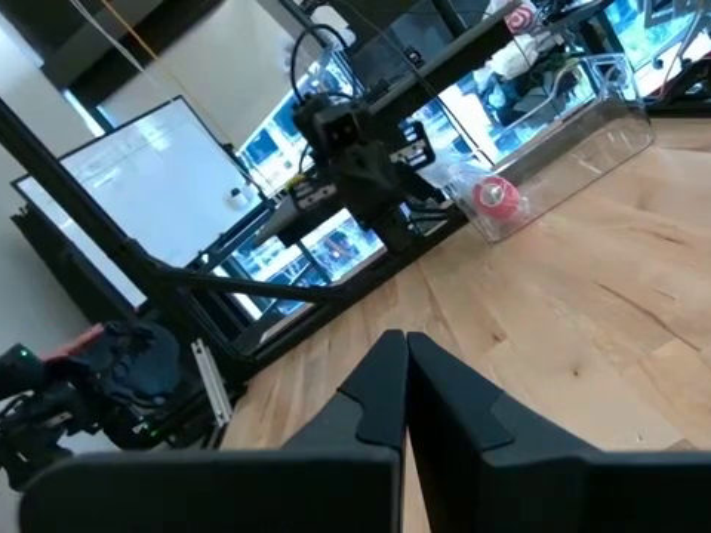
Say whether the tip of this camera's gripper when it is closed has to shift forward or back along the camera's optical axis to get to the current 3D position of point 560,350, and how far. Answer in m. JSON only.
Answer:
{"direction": "forward", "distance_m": 0.264}

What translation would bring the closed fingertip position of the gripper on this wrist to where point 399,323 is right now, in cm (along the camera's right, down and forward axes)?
(4.4, 5.3, 50.0)

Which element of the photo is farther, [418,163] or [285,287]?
[285,287]

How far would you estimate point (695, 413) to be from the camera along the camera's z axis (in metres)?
0.26

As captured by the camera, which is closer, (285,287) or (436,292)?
(436,292)

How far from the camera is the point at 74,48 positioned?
10.509 feet

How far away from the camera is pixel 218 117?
3.42 m

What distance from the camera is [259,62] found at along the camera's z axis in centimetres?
334.7

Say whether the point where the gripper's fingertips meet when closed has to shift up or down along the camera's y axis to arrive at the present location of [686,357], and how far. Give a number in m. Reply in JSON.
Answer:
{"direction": "down", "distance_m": 0.037}

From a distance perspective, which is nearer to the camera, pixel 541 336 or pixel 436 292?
pixel 541 336

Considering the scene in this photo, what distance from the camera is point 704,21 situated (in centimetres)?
307.0

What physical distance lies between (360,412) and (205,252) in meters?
3.22

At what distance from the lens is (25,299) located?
9.282ft

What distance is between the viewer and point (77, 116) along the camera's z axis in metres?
3.23

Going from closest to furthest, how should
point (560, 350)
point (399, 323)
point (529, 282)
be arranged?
point (560, 350) < point (529, 282) < point (399, 323)

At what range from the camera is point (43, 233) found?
2816 mm

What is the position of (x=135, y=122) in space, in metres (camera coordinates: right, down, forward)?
(-1.382, -0.908, 3.022)

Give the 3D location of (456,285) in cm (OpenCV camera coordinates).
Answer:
(12.5, 2.3, 59.1)

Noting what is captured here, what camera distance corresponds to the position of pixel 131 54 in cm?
325.9

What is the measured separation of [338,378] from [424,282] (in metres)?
0.18

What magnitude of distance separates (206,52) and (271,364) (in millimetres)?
3114

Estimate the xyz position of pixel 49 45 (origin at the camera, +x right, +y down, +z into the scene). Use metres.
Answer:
(-2.026, -1.467, 3.178)

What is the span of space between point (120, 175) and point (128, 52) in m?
0.97

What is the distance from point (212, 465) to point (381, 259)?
0.78m

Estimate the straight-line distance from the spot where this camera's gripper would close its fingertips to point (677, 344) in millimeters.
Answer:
279

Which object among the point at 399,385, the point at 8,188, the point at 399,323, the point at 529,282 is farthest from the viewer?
the point at 8,188

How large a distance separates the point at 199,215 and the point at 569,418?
3.11 m
